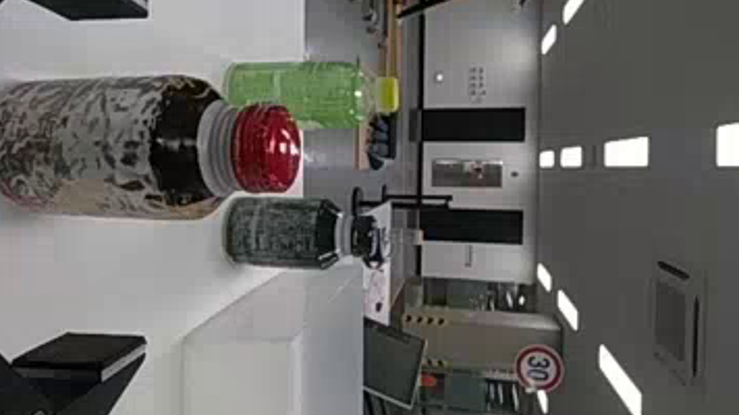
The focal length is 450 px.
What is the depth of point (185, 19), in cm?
34.7
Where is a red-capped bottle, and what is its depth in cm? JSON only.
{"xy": [115, 148], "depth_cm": 17.7}
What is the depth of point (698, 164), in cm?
332.8
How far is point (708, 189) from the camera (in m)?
3.182
